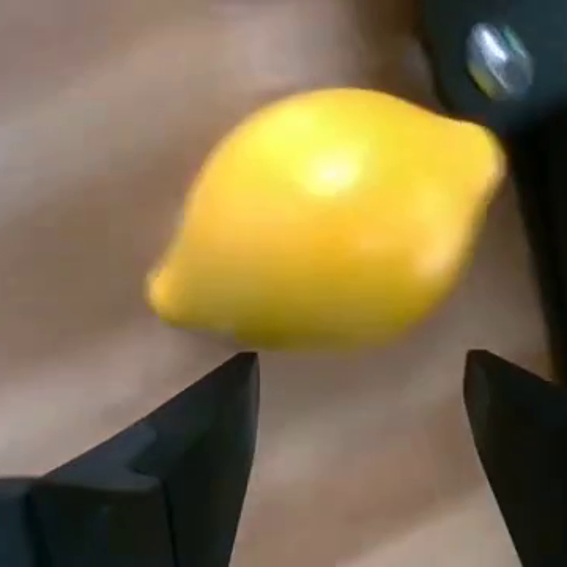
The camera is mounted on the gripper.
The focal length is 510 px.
To aim the arm at the yellow lemon at (326, 216), jog it 10 mm to the left and 37 mm up.
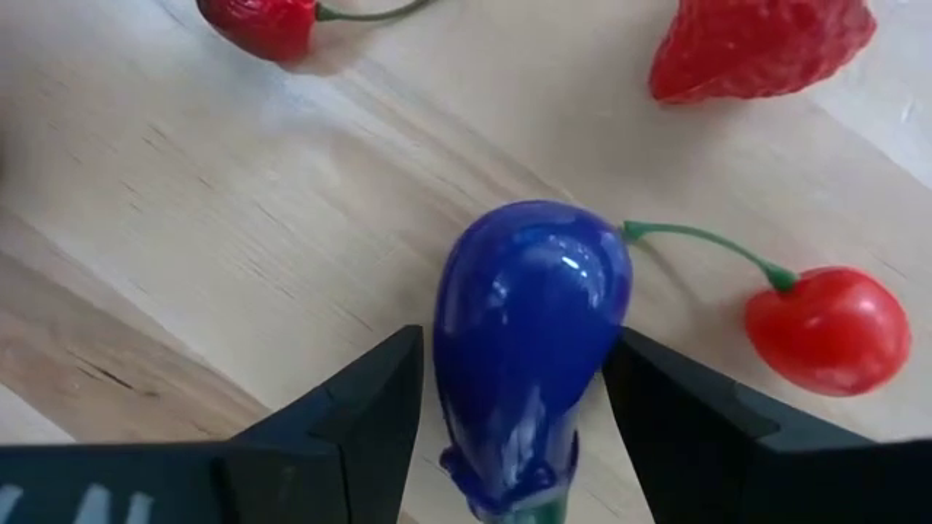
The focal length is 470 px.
To aim the arm at the purple eggplant at (530, 342), jog it 0 mm to the right and 11 mm up.
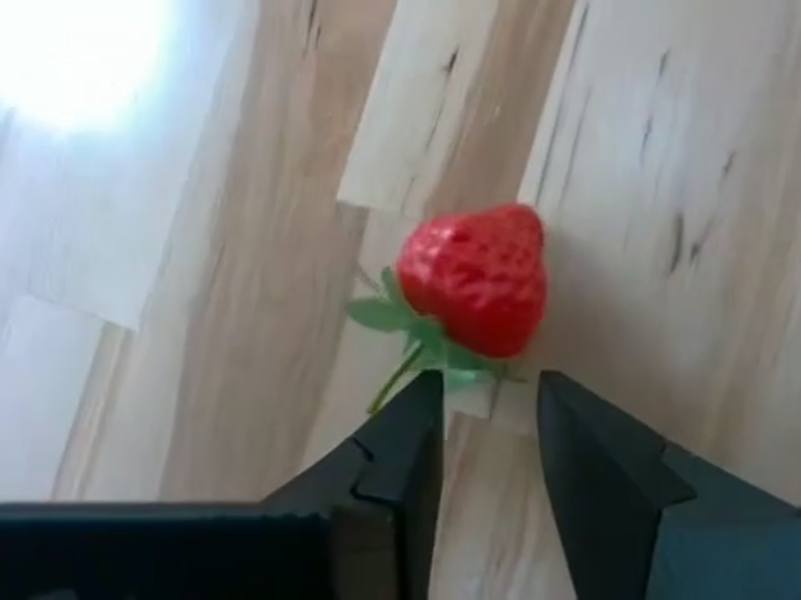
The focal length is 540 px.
To aim the arm at the red strawberry at (474, 279), jog it 6 mm to the left and 27 mm up.
